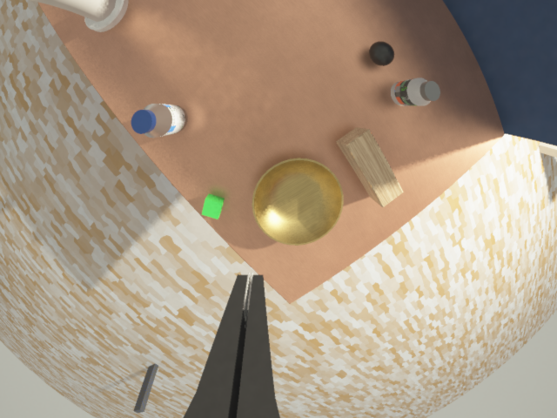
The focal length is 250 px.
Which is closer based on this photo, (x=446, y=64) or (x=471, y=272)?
(x=446, y=64)

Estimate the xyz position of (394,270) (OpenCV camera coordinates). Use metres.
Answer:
(0.673, 0.355, 1.330)

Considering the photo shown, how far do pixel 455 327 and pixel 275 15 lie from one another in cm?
241.2

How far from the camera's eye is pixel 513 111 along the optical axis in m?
0.355

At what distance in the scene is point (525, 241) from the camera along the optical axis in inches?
54.40

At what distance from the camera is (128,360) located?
1.552 m

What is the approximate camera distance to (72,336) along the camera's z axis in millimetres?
1464

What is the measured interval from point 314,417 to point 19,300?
3.147m

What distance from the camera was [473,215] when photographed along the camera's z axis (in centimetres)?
124.3

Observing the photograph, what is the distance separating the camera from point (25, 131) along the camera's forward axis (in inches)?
35.34

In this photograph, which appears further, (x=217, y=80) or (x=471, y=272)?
(x=471, y=272)

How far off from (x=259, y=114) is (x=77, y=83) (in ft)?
3.867

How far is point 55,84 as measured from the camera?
83.9cm

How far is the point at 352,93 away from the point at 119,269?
1.451 m

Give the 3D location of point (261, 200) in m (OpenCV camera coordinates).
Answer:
(-0.028, -0.014, 0.414)

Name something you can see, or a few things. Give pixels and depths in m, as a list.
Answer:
- block (370, 165): 0.364 m
- bowl (298, 201): 0.435 m
- bottle (159, 120): 0.282 m
- cube (212, 205): 0.403 m
- ball (381, 53): 0.318 m

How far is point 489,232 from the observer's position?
51.24 inches

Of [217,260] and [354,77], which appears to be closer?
[354,77]
